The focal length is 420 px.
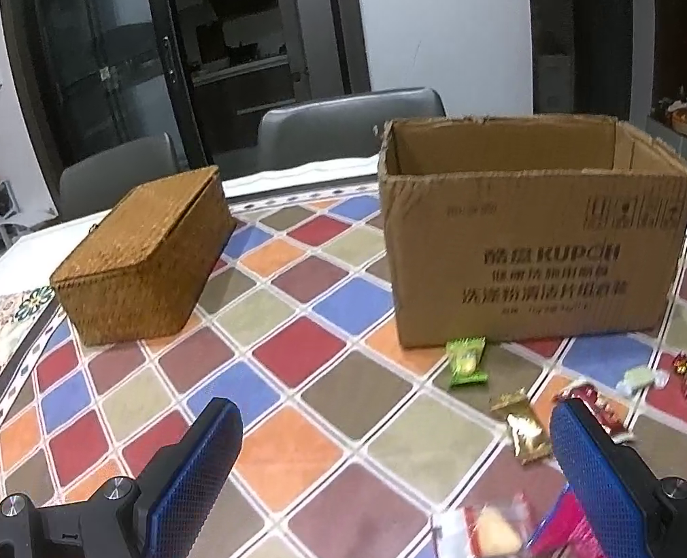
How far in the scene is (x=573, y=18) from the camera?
2.633m

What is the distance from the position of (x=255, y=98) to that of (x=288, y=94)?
283 mm

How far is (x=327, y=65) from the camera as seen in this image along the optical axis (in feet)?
4.737

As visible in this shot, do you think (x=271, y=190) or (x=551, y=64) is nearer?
(x=271, y=190)

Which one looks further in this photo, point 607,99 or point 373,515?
point 607,99

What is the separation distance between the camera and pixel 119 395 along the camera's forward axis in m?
0.358

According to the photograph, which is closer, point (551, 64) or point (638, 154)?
point (638, 154)

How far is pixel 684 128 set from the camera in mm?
1574

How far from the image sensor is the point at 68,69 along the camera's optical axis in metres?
1.417

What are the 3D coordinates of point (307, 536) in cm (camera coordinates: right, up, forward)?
(-2.7, -15.9, 22.5)

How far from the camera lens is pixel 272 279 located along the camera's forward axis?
18.41 inches

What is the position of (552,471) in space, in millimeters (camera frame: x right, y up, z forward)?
(132, -125, 224)

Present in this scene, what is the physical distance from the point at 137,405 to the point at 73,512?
31.9 cm

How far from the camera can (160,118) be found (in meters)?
1.574

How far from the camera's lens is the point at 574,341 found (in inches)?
12.12

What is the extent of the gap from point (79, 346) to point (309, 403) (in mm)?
323

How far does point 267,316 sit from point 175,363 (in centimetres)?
10.5
